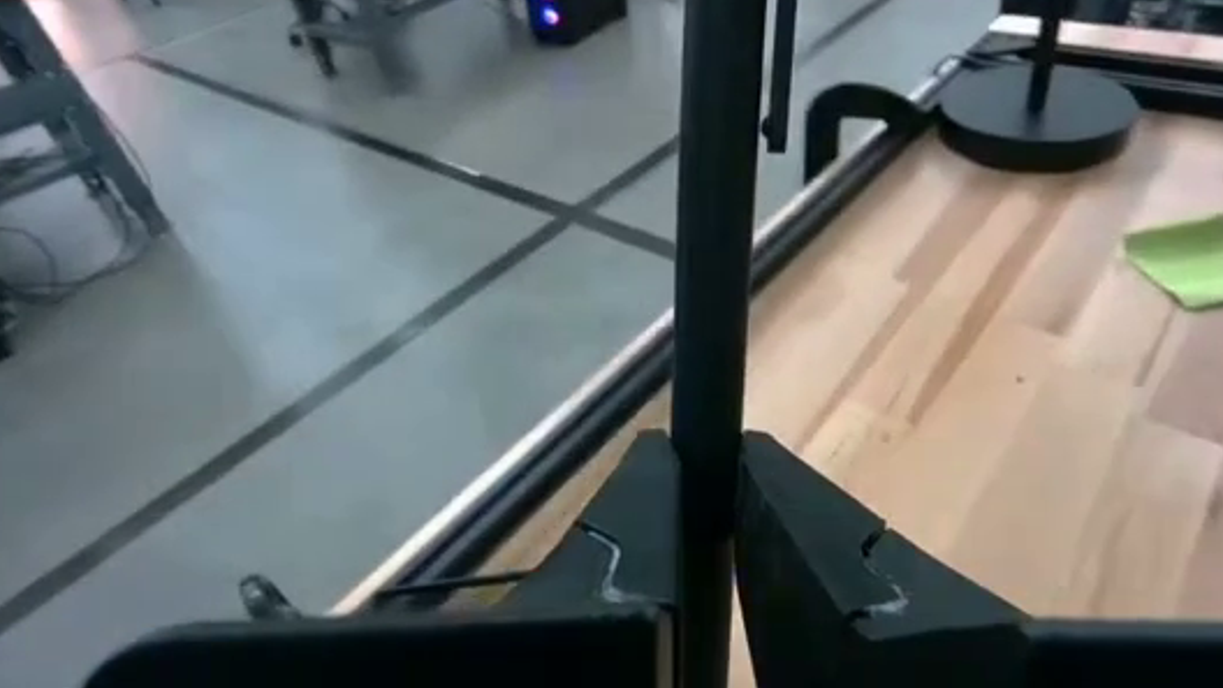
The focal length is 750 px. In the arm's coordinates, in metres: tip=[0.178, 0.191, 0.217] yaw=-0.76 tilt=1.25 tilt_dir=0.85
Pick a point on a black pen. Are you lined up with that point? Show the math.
Black pen: at (721, 195)
Spot straight below the gripper: (729, 472)
Gap right in the image ≈ 0.003 m
Gap up in the image ≈ 0.007 m
Image right, in the arm's axes = (cos(yaw), sin(yaw)) = (cos(-0.76), sin(-0.76)) = (0.725, -0.689)
Image up, in the arm's axes = (-sin(yaw), cos(yaw)) = (0.689, 0.725)
Move = gap right × image right + gap up × image up = 0.003 × (0.725, -0.689) + 0.007 × (0.689, 0.725) = (0.007, 0.003) m
Goal = tip + move = (0.178, 0.191) + (0.007, 0.003) = (0.185, 0.194) m
Distance to move = √(0.007² + 0.003²) = 0.008 m
Lined up (within 0.02 m)? 0.008 < 0.02, so yes
